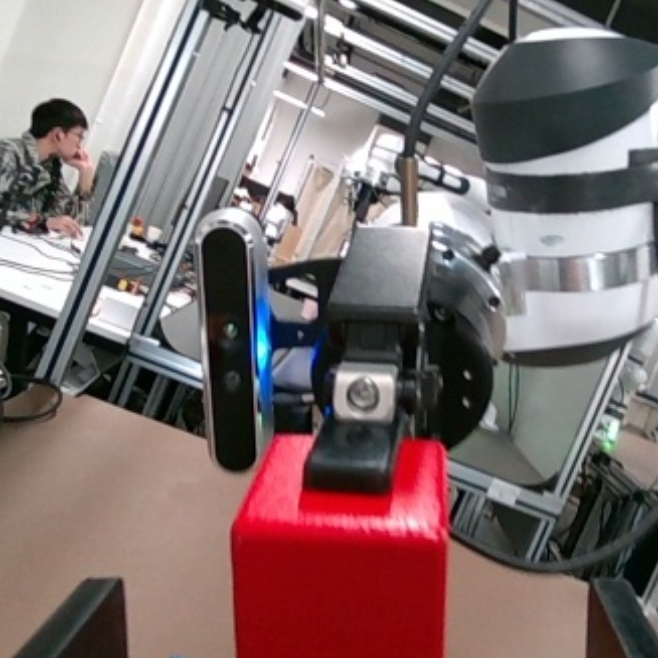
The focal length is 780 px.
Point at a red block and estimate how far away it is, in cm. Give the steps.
Location: (337, 572)
Endpoints: (234, 570), (445, 570)
Size in pixels = 445 - 234 = 211 px
Physical size ≈ 6.3 cm
Distance = focal length * physical size / size in pixels = 780 * 6.3 / 211 = 23.3 cm
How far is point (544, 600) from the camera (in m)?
1.343
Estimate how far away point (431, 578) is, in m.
0.230
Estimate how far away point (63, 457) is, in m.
1.114
